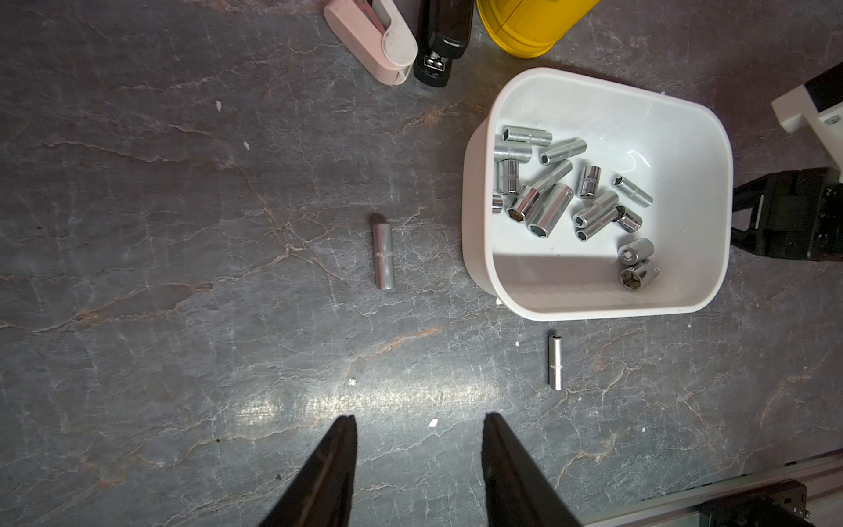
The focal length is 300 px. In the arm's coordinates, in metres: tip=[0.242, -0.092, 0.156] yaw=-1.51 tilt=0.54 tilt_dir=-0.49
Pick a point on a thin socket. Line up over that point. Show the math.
Thin socket: at (621, 183)
Spot straight below the gripper: (363, 325)
Gap right in the image ≈ 0.258 m
Gap up in the image ≈ 0.120 m
Image right, in the arm's axes = (cos(yaw), sin(yaw)) = (cos(-1.51), sin(-1.51)) = (0.061, -0.998)
Image up, in the arm's axes = (-sin(yaw), cos(yaw)) = (0.998, 0.061)
Move = gap right · image right + gap up · image up = 0.258 · (0.061, -0.998) + 0.120 · (0.998, 0.061) = (0.135, -0.250) m
Goal = tip + move = (0.242, -0.092) + (0.135, -0.250) = (0.377, -0.342) m
Length of the move = √(0.135² + (-0.250)²) = 0.284 m
Lined up before the move (within 0.02 m)? 0.284 ≥ 0.02, so no
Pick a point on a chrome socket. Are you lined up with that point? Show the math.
Chrome socket: at (545, 214)
Spot straight below the gripper: (363, 325)
Gap right in the image ≈ 0.160 m
Gap up in the image ≈ 0.086 m
Image right, in the arm's axes = (cos(yaw), sin(yaw)) = (cos(-1.51), sin(-1.51)) = (0.061, -0.998)
Image up, in the arm's axes = (-sin(yaw), cos(yaw)) = (0.998, 0.061)
Move = gap right · image right + gap up · image up = 0.160 · (0.061, -0.998) + 0.086 · (0.998, 0.061) = (0.096, -0.154) m
Goal = tip + move = (0.242, -0.092) + (0.096, -0.154) = (0.338, -0.246) m
Length of the move = √(0.096² + (-0.154)²) = 0.181 m
Lined up (within 0.02 m)? 0.181 ≥ 0.02, so no
